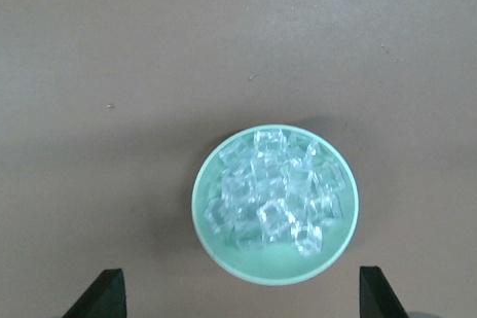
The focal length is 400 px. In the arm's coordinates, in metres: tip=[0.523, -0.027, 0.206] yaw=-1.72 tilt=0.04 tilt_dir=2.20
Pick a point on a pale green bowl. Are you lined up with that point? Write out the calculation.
Pale green bowl: pixel (273, 265)
Going straight down, the gripper lands at: (259, 173)
Gap right in the image ≈ 0.010 m
Gap up in the image ≈ -0.081 m
Image right, in the arm's axes = (cos(yaw), sin(yaw)) = (cos(-1.72), sin(-1.72)) = (-0.149, -0.989)
Image up, in the arm's axes = (-sin(yaw), cos(yaw)) = (0.989, -0.149)
Move = gap right × image right + gap up × image up = 0.010 × (-0.149, -0.989) + (-0.081) × (0.989, -0.149) = (-0.082, 0.002) m
Target = tip + move = (0.523, -0.027) + (-0.082, 0.002) = (0.441, -0.025) m
Distance to move = √((-0.082)² + 0.002²) = 0.082 m
Lined up (within 0.02 m)? 0.082 ≥ 0.02, so no
